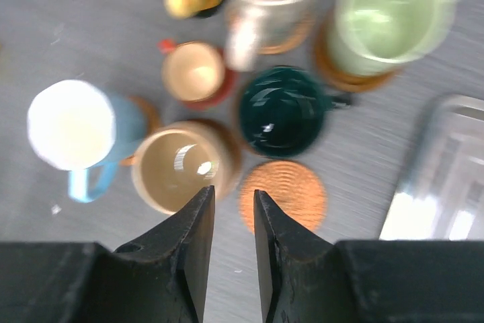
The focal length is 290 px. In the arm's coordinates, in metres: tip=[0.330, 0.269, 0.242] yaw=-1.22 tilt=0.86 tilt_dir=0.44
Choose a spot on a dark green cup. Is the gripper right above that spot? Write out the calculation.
Dark green cup: pixel (286, 103)
Where the gripper would land: (253, 171)
Error right in the picture ≈ 0.039 m
Error up in the picture ≈ 0.076 m
Picture right, in the arm's axes = (cos(yaw), sin(yaw)) = (cos(-1.22), sin(-1.22)) = (0.344, -0.939)
Picture up, in the arm's axes = (-sin(yaw), cos(yaw)) = (0.939, 0.344)
Move = error right × picture right + error up × picture up = 0.039 × (0.344, -0.939) + 0.076 × (0.939, 0.344) = (0.085, -0.010) m
New position = tip + move = (0.330, 0.269) + (0.085, -0.010) = (0.415, 0.259) m
Length of the move = √(0.085² + (-0.010)²) = 0.086 m
Lined up (within 0.02 m)? 0.086 ≥ 0.02, so no
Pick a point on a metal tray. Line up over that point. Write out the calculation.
Metal tray: pixel (456, 201)
Where the gripper would land: (253, 171)
Error right in the picture ≈ 0.248 m
Error up in the picture ≈ -0.035 m
Picture right, in the arm's axes = (cos(yaw), sin(yaw)) = (cos(-1.22), sin(-1.22)) = (0.344, -0.939)
Picture up, in the arm's axes = (-sin(yaw), cos(yaw)) = (0.939, 0.344)
Move = error right × picture right + error up × picture up = 0.248 × (0.344, -0.939) + (-0.035) × (0.939, 0.344) = (0.052, -0.245) m
New position = tip + move = (0.330, 0.269) + (0.052, -0.245) = (0.382, 0.024) m
Length of the move = √(0.052² + (-0.245)²) = 0.250 m
Already lined up (within 0.02 m)? 0.250 ≥ 0.02, so no
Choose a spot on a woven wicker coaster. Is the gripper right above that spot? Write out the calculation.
Woven wicker coaster: pixel (282, 177)
Where the gripper would land: (253, 171)
Error right in the picture ≈ 0.036 m
Error up in the picture ≈ -0.008 m
Picture right, in the arm's axes = (cos(yaw), sin(yaw)) = (cos(-1.22), sin(-1.22)) = (0.344, -0.939)
Picture up, in the arm's axes = (-sin(yaw), cos(yaw)) = (0.939, 0.344)
Move = error right × picture right + error up × picture up = 0.036 × (0.344, -0.939) + (-0.008) × (0.939, 0.344) = (0.005, -0.037) m
New position = tip + move = (0.330, 0.269) + (0.005, -0.037) = (0.335, 0.232) m
Length of the move = √(0.005² + (-0.037)²) = 0.037 m
Lined up (within 0.02 m)? 0.037 ≥ 0.02, so no
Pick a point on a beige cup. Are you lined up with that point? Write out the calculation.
Beige cup: pixel (193, 64)
Where the gripper would land: (253, 171)
Error right in the picture ≈ -0.062 m
Error up in the picture ≈ 0.119 m
Picture right, in the arm's axes = (cos(yaw), sin(yaw)) = (cos(-1.22), sin(-1.22)) = (0.344, -0.939)
Picture up, in the arm's axes = (-sin(yaw), cos(yaw)) = (0.939, 0.344)
Move = error right × picture right + error up × picture up = -0.062 × (0.344, -0.939) + 0.119 × (0.939, 0.344) = (0.090, 0.099) m
New position = tip + move = (0.330, 0.269) + (0.090, 0.099) = (0.420, 0.368) m
Length of the move = √(0.090² + 0.099²) = 0.134 m
Lined up (within 0.02 m)? 0.134 ≥ 0.02, so no
